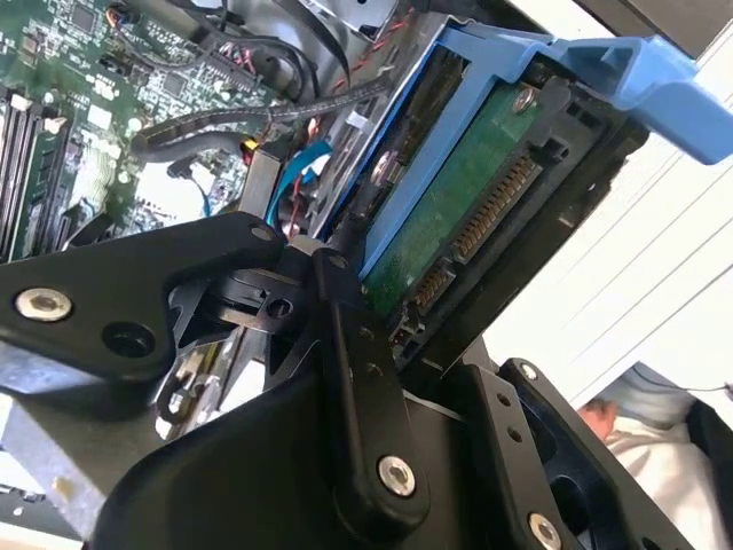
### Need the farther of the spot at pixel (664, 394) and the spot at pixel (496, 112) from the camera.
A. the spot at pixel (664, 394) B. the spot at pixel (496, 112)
A.

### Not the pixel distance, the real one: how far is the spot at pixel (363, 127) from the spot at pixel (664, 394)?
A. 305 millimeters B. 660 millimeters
B.

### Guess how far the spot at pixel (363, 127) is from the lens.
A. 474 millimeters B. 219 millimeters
B.

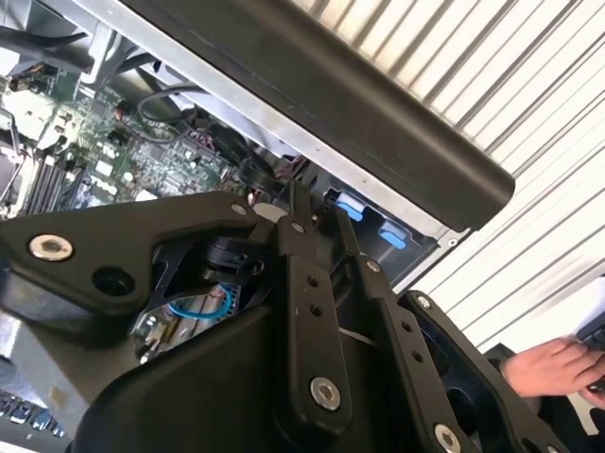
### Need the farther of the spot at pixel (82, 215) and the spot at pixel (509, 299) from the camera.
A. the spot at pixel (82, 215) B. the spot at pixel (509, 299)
B.

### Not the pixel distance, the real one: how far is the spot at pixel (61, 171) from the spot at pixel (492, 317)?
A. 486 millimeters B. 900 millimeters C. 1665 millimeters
A.

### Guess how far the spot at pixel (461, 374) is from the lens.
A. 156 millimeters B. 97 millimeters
B.

